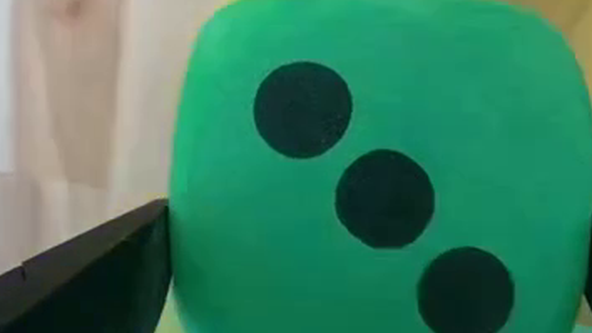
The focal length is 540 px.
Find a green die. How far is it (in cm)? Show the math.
Location: (380, 194)
Edge pixels: (171, 183), (591, 213)
Apparent size = √((591 − 171)² + (213 − 183)²) = 421 px
Real size ≈ 7.4 cm
Distance from the camera = focal length × real size ÷ apparent size = 540 × 7.4 ÷ 421 = 9.5 cm
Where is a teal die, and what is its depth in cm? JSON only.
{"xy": [321, 295], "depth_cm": 9.4}
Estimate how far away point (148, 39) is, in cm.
20.1
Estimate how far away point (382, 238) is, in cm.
9.3
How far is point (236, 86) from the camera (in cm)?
9.6
